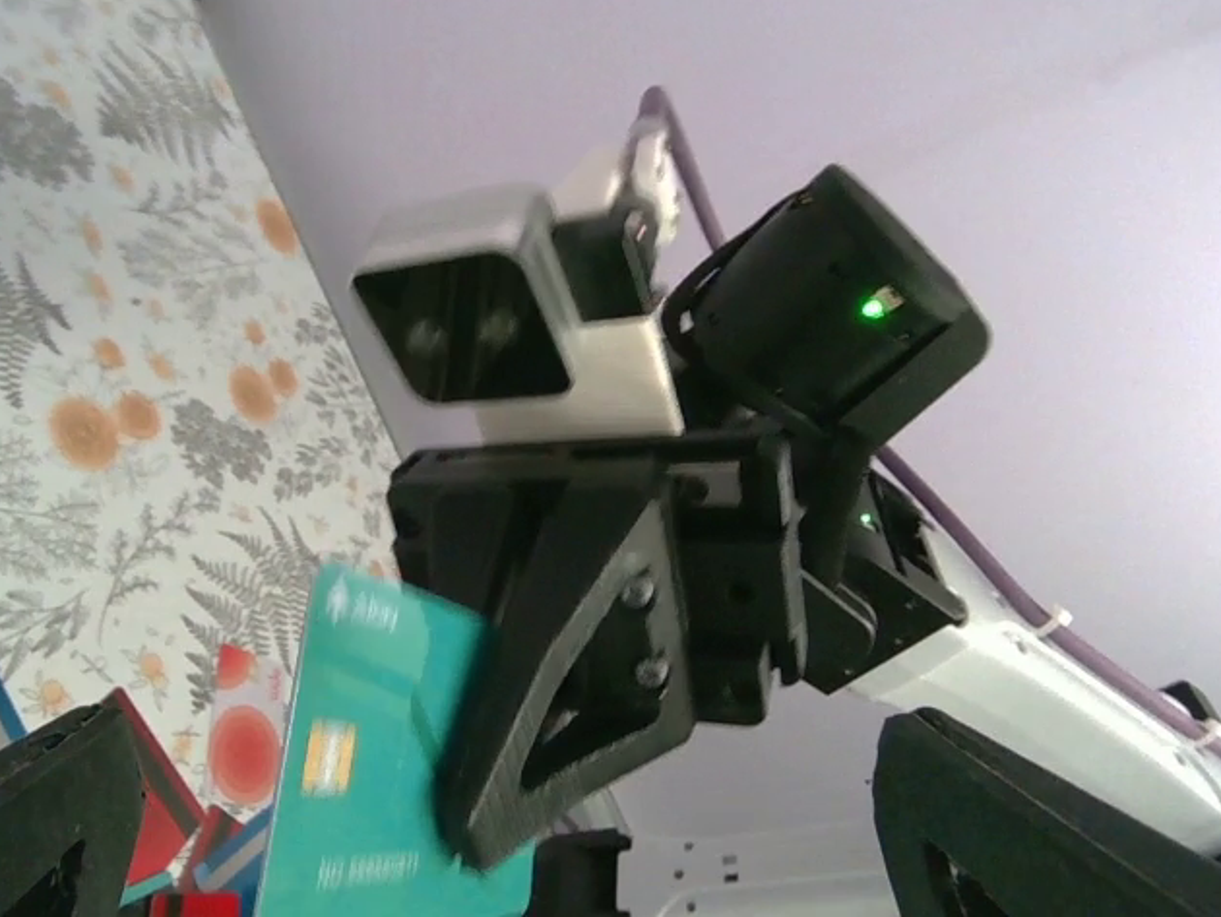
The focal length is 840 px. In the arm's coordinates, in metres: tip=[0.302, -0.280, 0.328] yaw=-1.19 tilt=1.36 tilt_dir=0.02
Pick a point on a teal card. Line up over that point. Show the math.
Teal card: at (361, 859)
Where the gripper would land: (265, 810)
Gap right in the image ~ 0.023 m
Gap up in the image ~ 0.001 m
Image right, in the arm's axes = (cos(yaw), sin(yaw)) = (cos(-1.19), sin(-1.19)) = (0.372, -0.928)
Image up, in the arm's axes = (-sin(yaw), cos(yaw)) = (0.928, 0.372)
Move = gap right * image right + gap up * image up = 0.023 * (0.372, -0.928) + 0.001 * (0.928, 0.372) = (0.009, -0.021) m
Target = tip + move = (0.302, -0.280) + (0.009, -0.021) = (0.311, -0.301) m
Distance to move = sqrt(0.009**2 + (-0.021)**2) = 0.023 m
Already lined up (within 0.02 m)? 0.023 >= 0.02, so no
